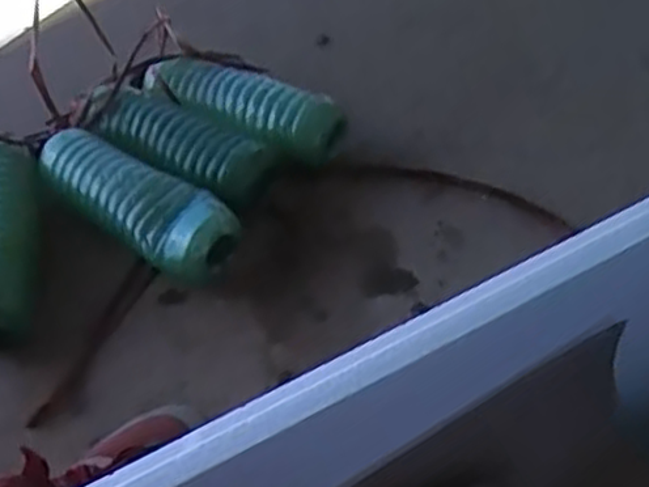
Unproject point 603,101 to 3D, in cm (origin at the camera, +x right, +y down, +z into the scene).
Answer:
(30.2, -15.4, 96.9)

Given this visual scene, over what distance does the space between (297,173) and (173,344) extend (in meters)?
0.237

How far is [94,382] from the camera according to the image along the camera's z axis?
2.376 feet

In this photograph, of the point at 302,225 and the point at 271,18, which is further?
the point at 271,18

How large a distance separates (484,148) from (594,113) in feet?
0.409

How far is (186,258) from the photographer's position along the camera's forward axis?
0.752m

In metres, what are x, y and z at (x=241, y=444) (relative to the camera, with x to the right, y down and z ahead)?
(-0.031, 0.075, 0.327)

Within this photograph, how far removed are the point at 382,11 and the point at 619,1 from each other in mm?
297

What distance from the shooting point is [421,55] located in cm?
101.5

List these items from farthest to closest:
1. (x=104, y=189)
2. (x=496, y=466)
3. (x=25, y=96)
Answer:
(x=25, y=96) → (x=104, y=189) → (x=496, y=466)

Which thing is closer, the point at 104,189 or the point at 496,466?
the point at 496,466

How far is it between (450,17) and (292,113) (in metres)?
0.319

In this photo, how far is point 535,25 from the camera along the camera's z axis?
3.503 feet

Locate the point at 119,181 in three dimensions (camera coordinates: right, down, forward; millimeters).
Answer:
(-187, -57, 798)

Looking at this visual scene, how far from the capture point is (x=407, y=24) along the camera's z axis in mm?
1057

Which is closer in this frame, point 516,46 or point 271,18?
point 516,46

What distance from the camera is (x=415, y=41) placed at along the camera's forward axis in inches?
40.64

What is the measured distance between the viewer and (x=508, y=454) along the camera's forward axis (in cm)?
44.7

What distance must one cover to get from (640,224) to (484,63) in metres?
0.671

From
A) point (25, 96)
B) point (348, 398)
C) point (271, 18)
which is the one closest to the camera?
point (348, 398)

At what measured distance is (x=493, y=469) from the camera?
439mm

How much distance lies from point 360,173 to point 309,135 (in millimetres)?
70

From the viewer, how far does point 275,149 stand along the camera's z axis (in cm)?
81.3
